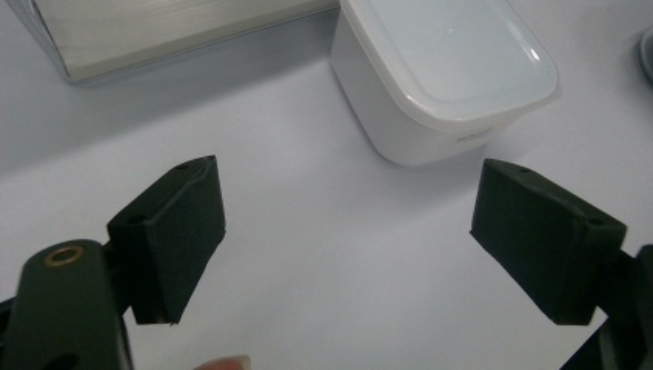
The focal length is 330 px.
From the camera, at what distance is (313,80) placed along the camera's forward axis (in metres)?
0.246

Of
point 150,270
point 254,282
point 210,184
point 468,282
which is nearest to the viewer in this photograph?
point 150,270

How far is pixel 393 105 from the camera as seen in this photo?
0.186 m

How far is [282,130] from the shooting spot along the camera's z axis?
0.731 ft

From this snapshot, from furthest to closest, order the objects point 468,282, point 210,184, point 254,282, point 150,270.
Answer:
1. point 468,282
2. point 254,282
3. point 210,184
4. point 150,270

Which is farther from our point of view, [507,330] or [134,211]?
[507,330]

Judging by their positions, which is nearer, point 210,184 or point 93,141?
point 210,184

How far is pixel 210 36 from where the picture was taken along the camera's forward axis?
23.2cm

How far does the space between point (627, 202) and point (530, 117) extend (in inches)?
3.69

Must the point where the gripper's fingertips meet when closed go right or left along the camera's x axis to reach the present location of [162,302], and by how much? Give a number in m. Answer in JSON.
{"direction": "left", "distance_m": 0.047}

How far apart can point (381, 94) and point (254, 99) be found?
0.291 ft

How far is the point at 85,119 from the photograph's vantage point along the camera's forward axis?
199 mm

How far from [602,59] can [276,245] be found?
14.16 inches

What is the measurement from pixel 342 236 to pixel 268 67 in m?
0.135

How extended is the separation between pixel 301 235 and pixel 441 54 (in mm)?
130

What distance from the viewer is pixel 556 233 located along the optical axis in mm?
76

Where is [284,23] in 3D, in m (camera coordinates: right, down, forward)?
(-0.033, -0.128, 0.265)

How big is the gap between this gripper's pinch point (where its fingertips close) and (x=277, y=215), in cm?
9.3

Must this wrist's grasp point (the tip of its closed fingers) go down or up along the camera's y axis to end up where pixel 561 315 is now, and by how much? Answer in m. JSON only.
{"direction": "down", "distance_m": 0.024}

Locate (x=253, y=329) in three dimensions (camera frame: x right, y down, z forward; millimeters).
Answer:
(-36, 73, 168)

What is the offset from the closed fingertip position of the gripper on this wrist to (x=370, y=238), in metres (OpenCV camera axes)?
(0.017, 0.026, 0.089)

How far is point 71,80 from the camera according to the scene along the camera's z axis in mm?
203

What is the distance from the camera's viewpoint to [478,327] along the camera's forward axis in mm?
191

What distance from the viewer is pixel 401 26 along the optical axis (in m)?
0.191

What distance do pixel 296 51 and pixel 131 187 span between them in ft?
0.496

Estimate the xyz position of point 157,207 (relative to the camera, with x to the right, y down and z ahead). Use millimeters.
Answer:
(-37, 5, 74)
